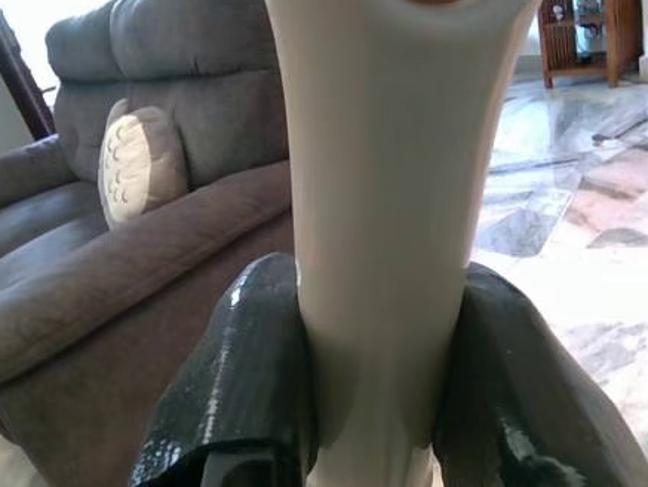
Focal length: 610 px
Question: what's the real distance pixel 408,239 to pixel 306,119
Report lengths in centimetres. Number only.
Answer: 1.7

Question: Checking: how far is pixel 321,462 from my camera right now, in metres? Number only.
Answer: 0.090

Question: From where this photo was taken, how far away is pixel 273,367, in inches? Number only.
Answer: 2.7

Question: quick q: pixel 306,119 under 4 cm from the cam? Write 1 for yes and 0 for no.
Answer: 0

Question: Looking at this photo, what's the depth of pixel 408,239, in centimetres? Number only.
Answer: 6.5

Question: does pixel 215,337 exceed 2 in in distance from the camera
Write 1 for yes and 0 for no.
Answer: 1

